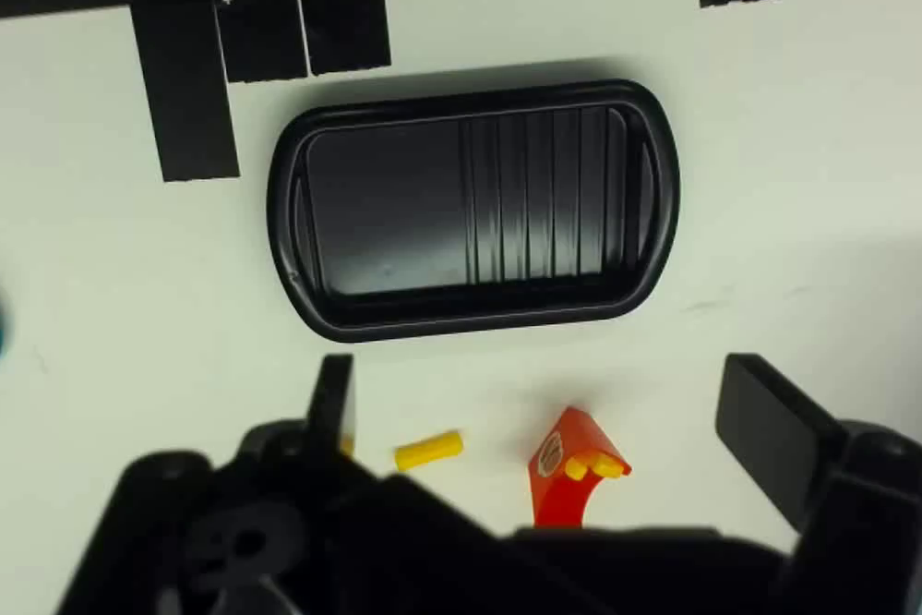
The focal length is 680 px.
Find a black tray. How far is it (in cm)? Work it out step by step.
Position in the image: (474, 208)
Endpoints: (268, 231), (677, 193)
Span in pixels = √((677 - 268)² + (231 - 193)²) = 411 px
Real span ≈ 26.2 cm
Distance = focal length · real span / span in pixels = 680 · 26.2 / 411 = 43.3 cm
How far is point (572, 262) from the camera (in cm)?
46.9
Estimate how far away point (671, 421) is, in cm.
52.2
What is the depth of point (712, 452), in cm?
53.4
